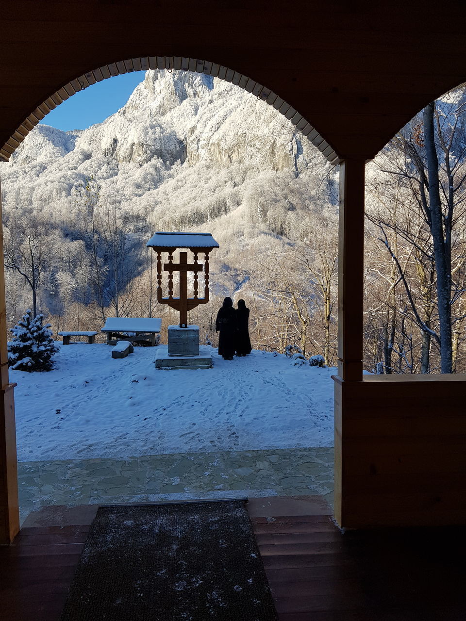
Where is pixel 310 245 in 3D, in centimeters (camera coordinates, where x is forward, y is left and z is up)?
(1930, -370, 308)

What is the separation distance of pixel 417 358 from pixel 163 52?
47.4 feet

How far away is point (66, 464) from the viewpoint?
4.25 meters

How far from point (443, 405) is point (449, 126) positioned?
7.33m

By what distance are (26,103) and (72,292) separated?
82.9ft

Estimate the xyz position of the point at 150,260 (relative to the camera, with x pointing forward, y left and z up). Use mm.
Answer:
(29297, 5969, 3588)

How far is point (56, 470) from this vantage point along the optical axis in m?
4.06

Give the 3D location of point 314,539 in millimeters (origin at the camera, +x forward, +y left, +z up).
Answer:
(2293, -459, -1292)

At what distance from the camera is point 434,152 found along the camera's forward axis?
6.20 m

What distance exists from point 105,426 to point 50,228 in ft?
92.0

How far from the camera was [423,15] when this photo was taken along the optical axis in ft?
7.36

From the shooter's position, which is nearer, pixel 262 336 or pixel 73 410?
pixel 73 410

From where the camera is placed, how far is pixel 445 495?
7.91ft

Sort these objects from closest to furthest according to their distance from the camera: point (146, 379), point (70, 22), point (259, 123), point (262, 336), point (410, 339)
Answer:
1. point (70, 22)
2. point (146, 379)
3. point (410, 339)
4. point (262, 336)
5. point (259, 123)

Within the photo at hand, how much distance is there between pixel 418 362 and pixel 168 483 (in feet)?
37.8

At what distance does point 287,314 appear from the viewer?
750 inches

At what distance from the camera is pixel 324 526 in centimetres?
243

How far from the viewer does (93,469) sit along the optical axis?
409 cm

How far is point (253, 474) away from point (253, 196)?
33.8 m

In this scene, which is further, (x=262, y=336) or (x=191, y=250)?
(x=262, y=336)

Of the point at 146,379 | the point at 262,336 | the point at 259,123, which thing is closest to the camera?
the point at 146,379

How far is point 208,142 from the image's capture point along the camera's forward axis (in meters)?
44.4

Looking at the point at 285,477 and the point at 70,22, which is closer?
the point at 70,22
